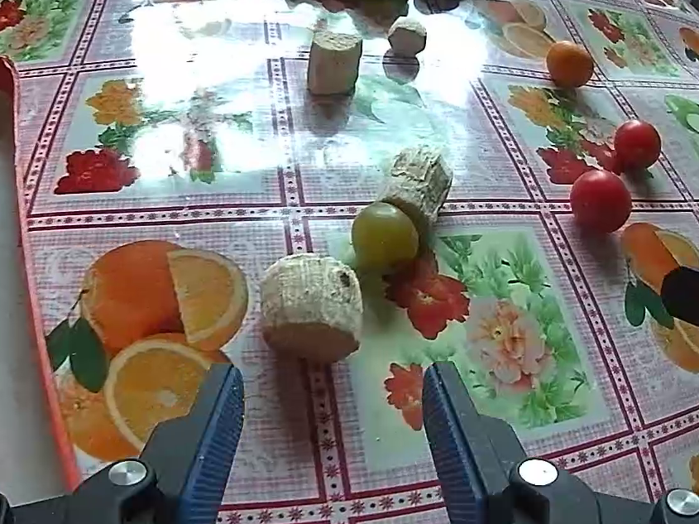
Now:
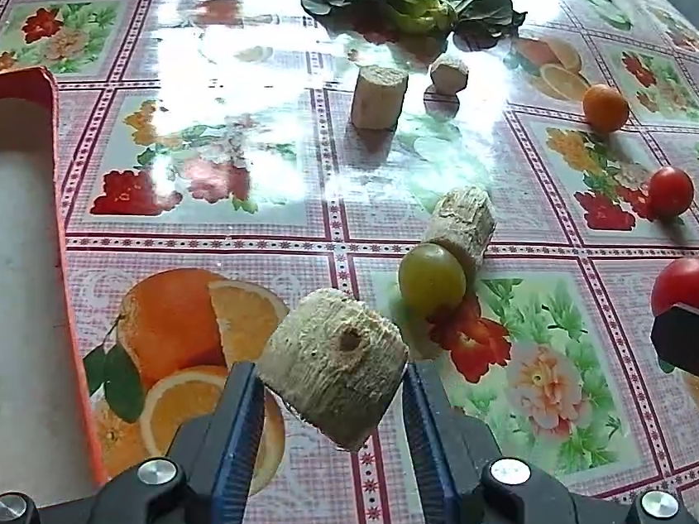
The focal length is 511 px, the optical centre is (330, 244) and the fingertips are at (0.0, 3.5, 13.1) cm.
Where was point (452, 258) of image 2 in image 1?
[404, 216]
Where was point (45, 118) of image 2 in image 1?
[7, 106]
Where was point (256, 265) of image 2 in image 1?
[213, 233]
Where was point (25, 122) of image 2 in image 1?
out of view
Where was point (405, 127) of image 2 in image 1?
[363, 91]
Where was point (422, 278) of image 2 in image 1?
[374, 237]
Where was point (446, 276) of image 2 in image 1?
[398, 234]
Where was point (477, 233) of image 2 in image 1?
[430, 190]
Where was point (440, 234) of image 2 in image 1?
[392, 193]
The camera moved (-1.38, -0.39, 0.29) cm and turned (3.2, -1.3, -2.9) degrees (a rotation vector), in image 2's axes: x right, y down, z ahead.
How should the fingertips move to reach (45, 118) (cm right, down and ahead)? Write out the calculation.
Same point in image 1: (7, 106)
Lens distortion: too large to triangulate
Depth by eye ≈ 23.2 cm
Right of the camera ≈ -15.0 cm
Down from the camera ≈ -6.6 cm
From the fingertips = (right, down, depth) − fingertips = (-15.0, -6.6, 23.2) − (0.0, 3.5, 13.1) = (-15.0, -10.1, 10.1) cm
Would closing now pinch that exact spot? no
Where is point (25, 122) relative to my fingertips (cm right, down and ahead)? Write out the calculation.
Same point in image 1: out of view, so can't triangulate
Depth by eye ≈ 23.0 cm
Right of the camera ≈ -16.2 cm
Down from the camera ≈ -6.4 cm
From the fingertips = (right, down, depth) − fingertips = (-16.2, -6.4, 23.0) − (0.0, 3.5, 13.1) = (-16.2, -9.9, 9.9) cm
Would closing now pinch that exact spot? no
